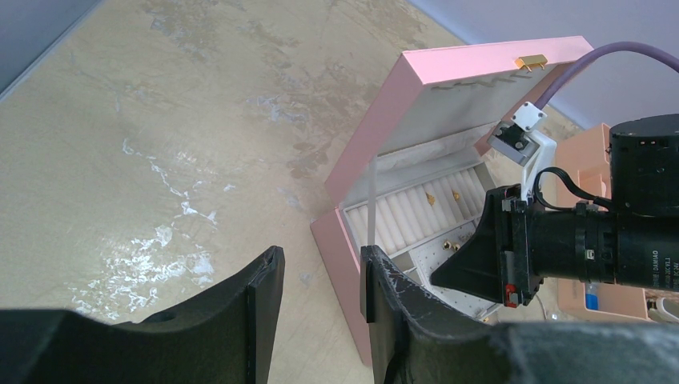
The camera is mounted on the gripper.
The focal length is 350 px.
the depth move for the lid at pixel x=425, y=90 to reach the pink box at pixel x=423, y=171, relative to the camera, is farther
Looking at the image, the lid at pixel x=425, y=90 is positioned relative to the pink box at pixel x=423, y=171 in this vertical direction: up.
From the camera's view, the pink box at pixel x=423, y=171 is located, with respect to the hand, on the right.
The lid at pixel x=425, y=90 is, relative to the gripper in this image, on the right.
